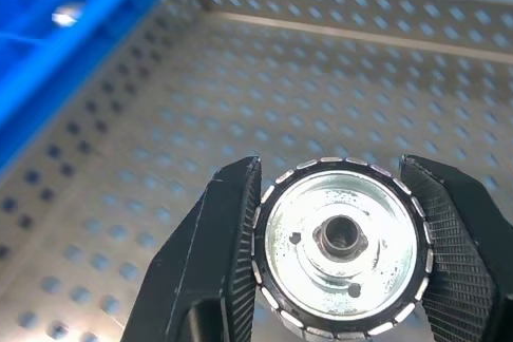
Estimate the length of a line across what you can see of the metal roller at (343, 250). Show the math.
Actual size ≈ 3.5 cm
Edge pixels: (343, 159), (343, 340)
Size in pixels = 340 − 159 = 181 px
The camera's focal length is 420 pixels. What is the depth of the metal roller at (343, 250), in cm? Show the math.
Distance = focal length × actual size ÷ size in pixels = 420 × 3.5 ÷ 181 = 8.1 cm
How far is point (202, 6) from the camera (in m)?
0.31
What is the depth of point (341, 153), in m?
0.23
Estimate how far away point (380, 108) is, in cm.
25.4
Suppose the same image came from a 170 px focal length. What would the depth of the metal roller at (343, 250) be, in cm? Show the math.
Distance = focal length × actual size ÷ size in pixels = 170 × 3.5 ÷ 181 = 3.3 cm
